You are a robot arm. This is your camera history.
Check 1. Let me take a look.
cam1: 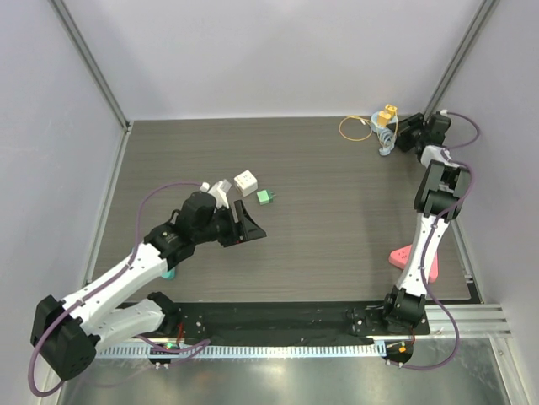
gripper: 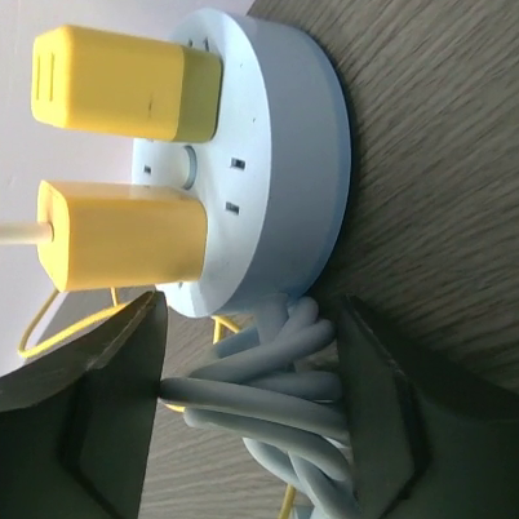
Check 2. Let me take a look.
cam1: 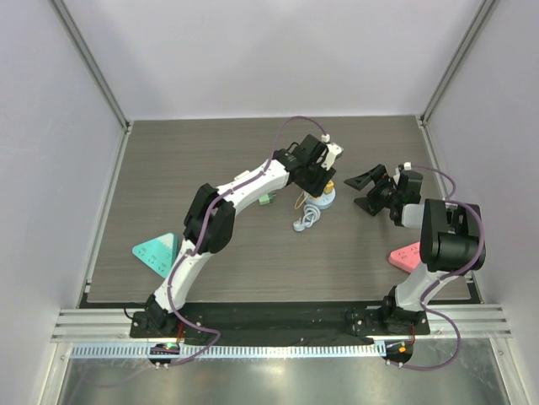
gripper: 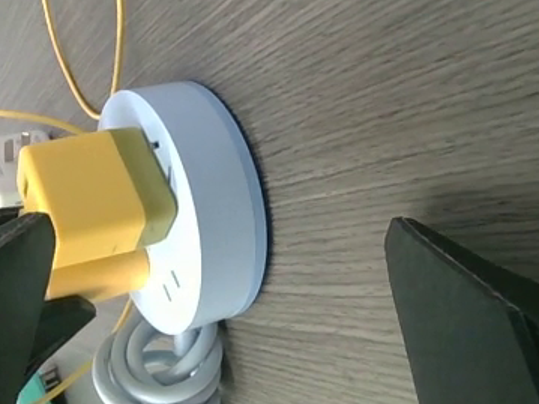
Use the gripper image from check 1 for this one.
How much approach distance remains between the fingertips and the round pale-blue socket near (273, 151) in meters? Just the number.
0.016
